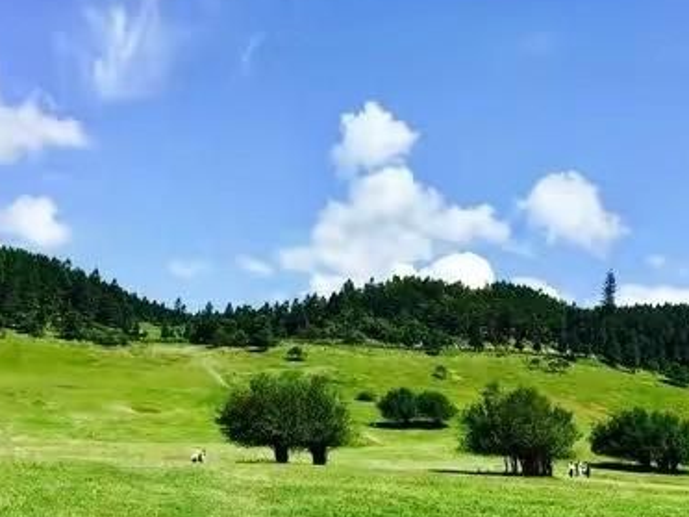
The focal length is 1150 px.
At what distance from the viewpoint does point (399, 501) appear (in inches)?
2277

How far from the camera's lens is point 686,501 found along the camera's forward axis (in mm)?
72417

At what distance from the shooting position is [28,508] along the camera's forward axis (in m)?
44.3

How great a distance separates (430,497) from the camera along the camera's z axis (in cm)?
6151

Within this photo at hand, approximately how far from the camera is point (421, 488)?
2752 inches

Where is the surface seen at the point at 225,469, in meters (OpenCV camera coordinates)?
(-8.28, 14.70, 80.40)

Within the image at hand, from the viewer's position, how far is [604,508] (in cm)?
6051

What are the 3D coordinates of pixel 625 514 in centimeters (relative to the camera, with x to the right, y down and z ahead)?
(1422, 1296, 5765)

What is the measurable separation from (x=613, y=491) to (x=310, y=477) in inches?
830

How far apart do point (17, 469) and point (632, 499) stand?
3678cm

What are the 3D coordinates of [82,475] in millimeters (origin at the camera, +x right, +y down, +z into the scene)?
(-14305, 11863, 63609)

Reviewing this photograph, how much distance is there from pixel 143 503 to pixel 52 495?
3.92m

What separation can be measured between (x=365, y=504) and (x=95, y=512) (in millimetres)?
14670

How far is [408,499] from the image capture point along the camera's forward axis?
5909 centimetres

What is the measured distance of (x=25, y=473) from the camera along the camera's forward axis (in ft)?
201

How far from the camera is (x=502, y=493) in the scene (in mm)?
68481
